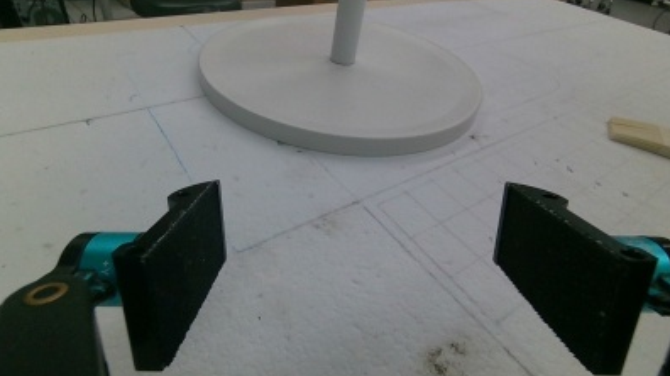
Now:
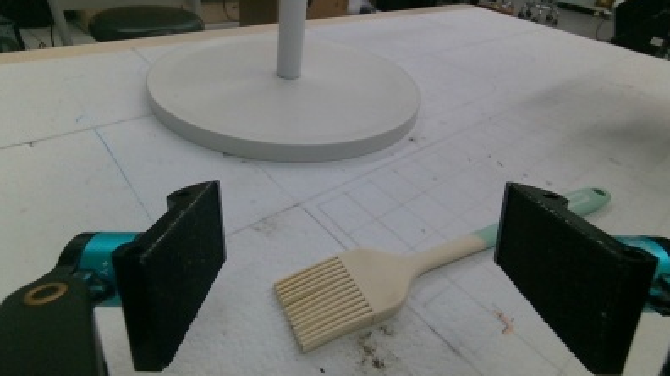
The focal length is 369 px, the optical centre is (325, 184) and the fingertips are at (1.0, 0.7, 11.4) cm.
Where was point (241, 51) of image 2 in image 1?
[292, 33]
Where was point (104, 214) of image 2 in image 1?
[160, 200]
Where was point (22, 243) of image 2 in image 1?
[83, 225]
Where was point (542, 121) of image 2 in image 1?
[613, 123]
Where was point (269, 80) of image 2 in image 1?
[323, 65]
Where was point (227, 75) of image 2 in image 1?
[279, 58]
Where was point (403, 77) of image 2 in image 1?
[462, 68]
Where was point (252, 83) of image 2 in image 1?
[306, 68]
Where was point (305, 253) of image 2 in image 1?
[367, 255]
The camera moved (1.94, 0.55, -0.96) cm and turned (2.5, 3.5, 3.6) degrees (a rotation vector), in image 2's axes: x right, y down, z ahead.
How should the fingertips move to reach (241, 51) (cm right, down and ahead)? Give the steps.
Same point in image 1: (292, 33)
Lens distortion: small
Corrected for the turn = (292, 33) rotated by (-2.5, -3.5, -3.6) degrees = (261, 53)
Shift in x = 261 - 241 = 20 px
Pixels from centre = 261 - 325 = -64 px
Depth = (focal length · move right - pixels from centre · move ahead) / shift = (369 · 1.94 - (-64) · (-0.96)) / 20 = (715.86 - 61.44) / 20 = 654.42 / 20 = 32.7 cm
Right of the camera = (x - centre x) · depth / focal length = (241 - 325) · 32.7 / 369 = -7.4 cm
Down from the camera = (y - centre y) · depth / focal length = (51 - 184) · 32.7 / 369 = -11.8 cm
Offset = (right, down, depth) - fingertips = (-7.4, -11.8, 32.7) - (1.0, 0.7, 11.4) = (-8.4, -12.5, 21.3) cm
Would closing now pinch that exact spot? no
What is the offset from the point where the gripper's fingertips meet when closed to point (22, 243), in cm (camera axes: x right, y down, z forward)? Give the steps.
Same point in image 1: (83, 225)
Lens distortion: small
Corrected for the turn = (83, 225) rotated by (-2.5, -3.5, -3.6) degrees = (51, 260)
Shift in x = 51 - 22 = 29 px
Pixels from centre = 51 - 325 = -274 px
Depth = (focal length · move right - pixels from centre · move ahead) / shift = (369 · 1.94 - (-274) · (-0.96)) / 29 = (715.86 - 263.04) / 29 = 452.82 / 29 = 15.6 cm
Right of the camera ≈ -13.0 cm
Down from the camera ≈ 2.5 cm
Offset = (right, down, depth) - fingertips = (-13.0, 2.5, 15.6) - (1.0, 0.7, 11.4) = (-14.0, 1.8, 4.2) cm
Would closing now pinch that exact spot? no
